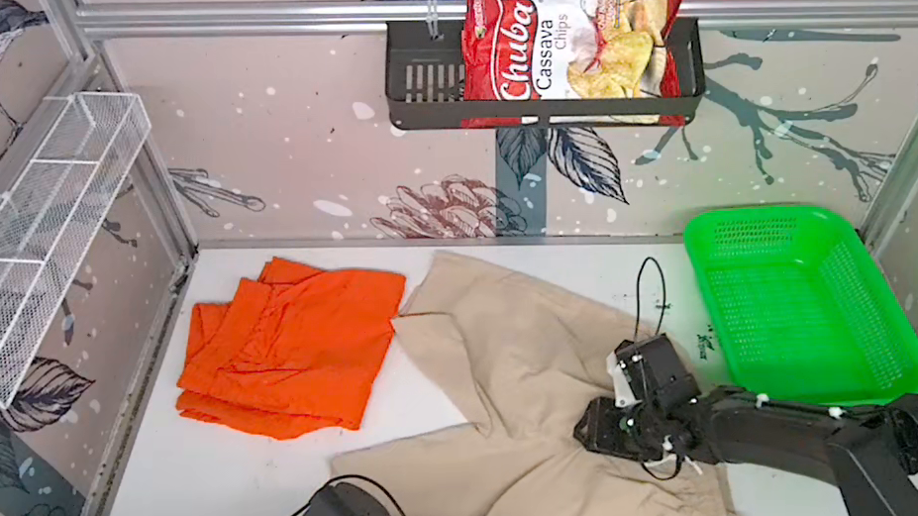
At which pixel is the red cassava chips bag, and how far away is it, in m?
(536, 53), 0.896 m
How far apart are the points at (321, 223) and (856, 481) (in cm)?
95.2
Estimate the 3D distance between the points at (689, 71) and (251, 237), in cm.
77.9
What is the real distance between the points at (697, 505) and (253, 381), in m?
0.613
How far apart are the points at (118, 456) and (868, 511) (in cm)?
95.9
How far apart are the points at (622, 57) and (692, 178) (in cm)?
37.1
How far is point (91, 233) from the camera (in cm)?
81.7
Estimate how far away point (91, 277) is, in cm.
102.0
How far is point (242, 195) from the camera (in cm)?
121.0
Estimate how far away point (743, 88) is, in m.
1.069
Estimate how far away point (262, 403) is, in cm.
100.0
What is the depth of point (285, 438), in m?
0.981
